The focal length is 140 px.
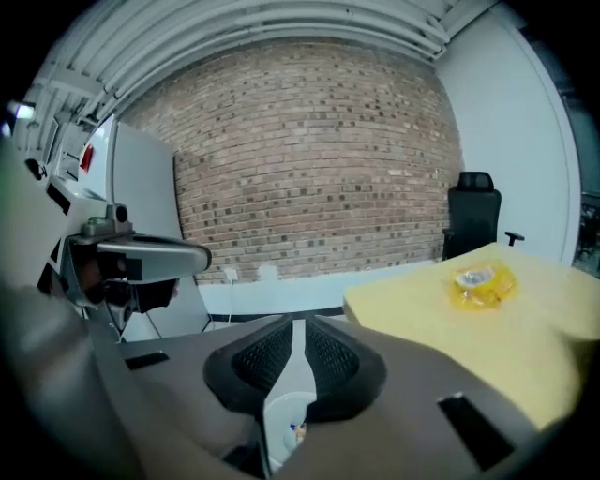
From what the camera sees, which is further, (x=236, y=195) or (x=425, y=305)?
(x=236, y=195)

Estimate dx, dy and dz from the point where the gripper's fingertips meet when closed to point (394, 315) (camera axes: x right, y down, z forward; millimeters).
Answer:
(123, 32, 37)

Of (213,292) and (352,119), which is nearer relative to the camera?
(352,119)

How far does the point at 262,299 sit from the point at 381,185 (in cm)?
124.7

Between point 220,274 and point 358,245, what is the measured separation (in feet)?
3.59

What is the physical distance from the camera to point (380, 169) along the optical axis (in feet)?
2.84

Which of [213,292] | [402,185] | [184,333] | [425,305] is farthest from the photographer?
[213,292]

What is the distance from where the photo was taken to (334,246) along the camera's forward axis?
1002 millimetres

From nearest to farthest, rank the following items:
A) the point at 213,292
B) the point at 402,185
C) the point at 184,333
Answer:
the point at 184,333 < the point at 402,185 < the point at 213,292

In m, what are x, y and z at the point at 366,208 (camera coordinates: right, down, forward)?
(0.473, -0.263, 0.937)

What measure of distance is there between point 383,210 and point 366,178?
10.56 inches

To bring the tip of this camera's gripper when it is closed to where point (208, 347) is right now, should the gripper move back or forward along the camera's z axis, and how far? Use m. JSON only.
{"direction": "back", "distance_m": 0.058}

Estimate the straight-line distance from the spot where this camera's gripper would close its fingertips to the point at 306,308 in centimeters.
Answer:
108.0

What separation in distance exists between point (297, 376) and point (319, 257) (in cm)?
77.4

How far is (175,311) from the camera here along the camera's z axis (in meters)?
0.72

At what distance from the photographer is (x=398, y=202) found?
92.6cm

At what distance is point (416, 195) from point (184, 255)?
1.38 m

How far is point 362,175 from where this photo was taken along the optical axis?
34.57 inches

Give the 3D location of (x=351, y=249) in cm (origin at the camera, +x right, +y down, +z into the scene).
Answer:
(38.1, 3.2, 101.2)

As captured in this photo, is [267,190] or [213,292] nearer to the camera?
[267,190]

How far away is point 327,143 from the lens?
2.696 feet

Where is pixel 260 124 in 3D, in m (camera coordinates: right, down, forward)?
(-0.268, -0.828, 0.774)

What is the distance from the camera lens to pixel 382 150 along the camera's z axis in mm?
828

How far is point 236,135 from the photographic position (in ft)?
2.59

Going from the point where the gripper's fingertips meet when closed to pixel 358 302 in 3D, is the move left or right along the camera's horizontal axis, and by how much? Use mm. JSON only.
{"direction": "right", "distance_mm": 90}

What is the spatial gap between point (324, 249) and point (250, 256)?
54.3 cm

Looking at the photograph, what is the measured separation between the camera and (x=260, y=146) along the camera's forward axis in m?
0.82
